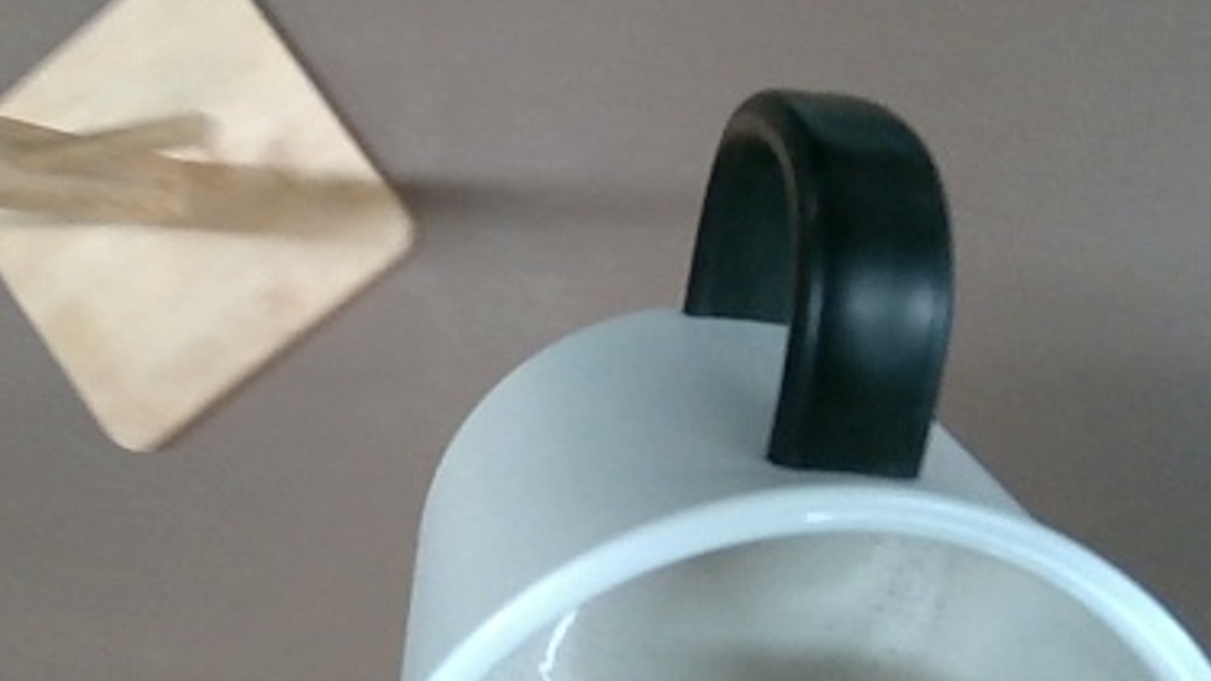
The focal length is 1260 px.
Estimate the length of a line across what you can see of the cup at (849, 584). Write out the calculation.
Physical size ≈ 7.9 cm
Opposite edges: (422, 553), (1160, 608)
Apparent size = sqrt((1160 - 422)^2 + (608 - 553)^2) = 740 px
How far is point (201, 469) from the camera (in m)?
0.54
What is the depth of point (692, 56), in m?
0.49
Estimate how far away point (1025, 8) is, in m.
0.47
